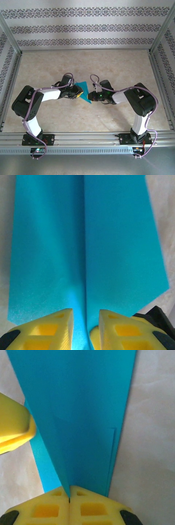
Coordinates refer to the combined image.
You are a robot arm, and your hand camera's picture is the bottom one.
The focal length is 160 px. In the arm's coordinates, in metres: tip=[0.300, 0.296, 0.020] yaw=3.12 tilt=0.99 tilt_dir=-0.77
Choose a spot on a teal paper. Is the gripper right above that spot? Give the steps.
Teal paper: at (80, 396)
Where the gripper would land: (80, 491)
Offset right in the picture: about 0.007 m
Offset up in the picture: about 0.059 m
Picture right, in the arm's axes = (cos(yaw), sin(yaw)) = (cos(3.12), sin(3.12)) = (-1.000, 0.022)
Picture up, in the arm's axes = (-sin(yaw), cos(yaw)) = (-0.022, -1.000)
Move = offset right * picture right + offset up * picture up = 0.007 * (-1.000, 0.022) + 0.059 * (-0.022, -1.000) = (-0.008, -0.059) m
Goal = tip + move = (0.300, 0.296) + (-0.008, -0.059) = (0.292, 0.237) m
Length of the move = sqrt((-0.008)^2 + (-0.059)^2) = 0.060 m
Lined up (within 0.02 m)? 0.060 >= 0.02, so no
